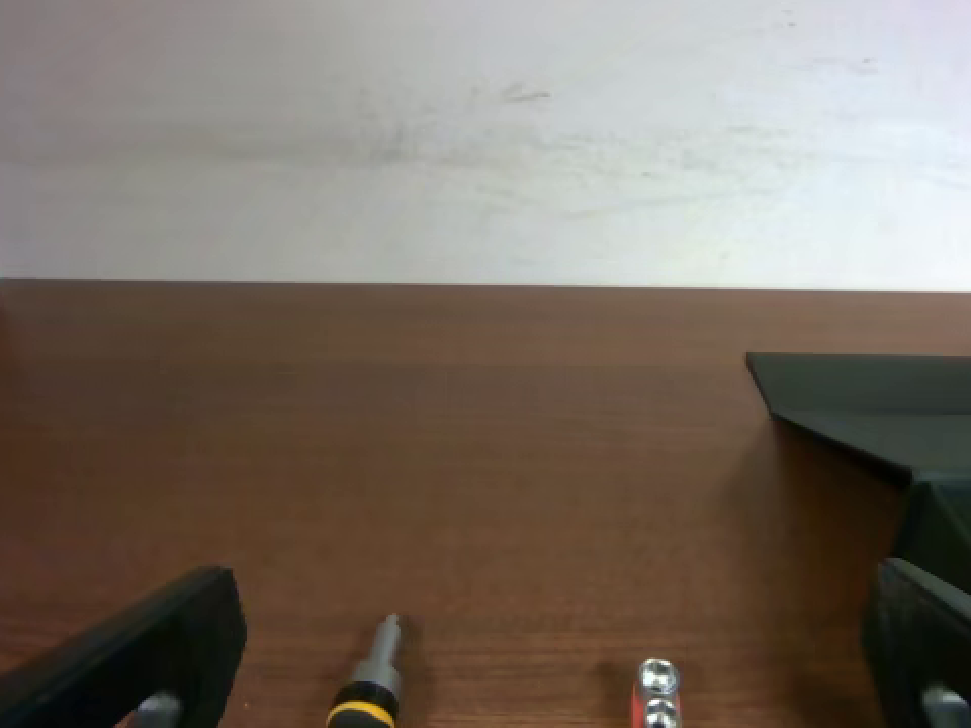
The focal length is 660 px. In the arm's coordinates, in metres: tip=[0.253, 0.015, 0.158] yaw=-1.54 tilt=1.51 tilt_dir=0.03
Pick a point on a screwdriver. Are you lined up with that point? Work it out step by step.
Screwdriver: pixel (359, 694)
Going straight down, the gripper lands: below the picture
Offset right in the picture ~ -0.070 m
Offset up in the picture ~ 0.082 m
Picture right, in the arm's axes = (cos(yaw), sin(yaw)) = (cos(-1.54), sin(-1.54)) = (0.031, -1.000)
Picture up, in the arm's axes = (-sin(yaw), cos(yaw)) = (1.000, 0.031)
Move = offset right * picture right + offset up * picture up = -0.070 * (0.031, -1.000) + 0.082 * (1.000, 0.031) = (0.080, 0.073) m
New position = tip + move = (0.253, 0.015) + (0.080, 0.073) = (0.333, 0.088) m
Distance to move = sqrt(0.080**2 + 0.073**2) = 0.108 m
Lined up (within 0.02 m)? 0.108 >= 0.02, so no
